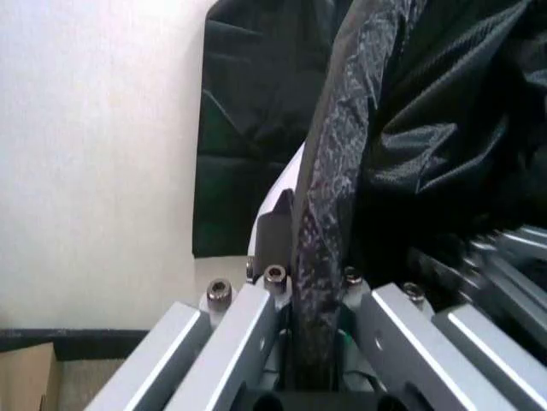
From the camera's viewpoint, the closer of point 38,333 and point 78,125 is point 78,125.
For point 256,80 versus point 114,363, closer to the camera is point 256,80.
Looking through the camera, point 67,316 is about 44.3 centimeters away.
Along the camera's viewing axis, point 14,306 is 41.7 centimeters out.
Taking depth into account, point 14,306 and point 78,125 are 25.1 centimeters apart.
A string stretched from point 38,333 to point 67,316 would measure 4.6 centimeters.
The distance between the lens and point 57,345 is 44.9 centimeters.
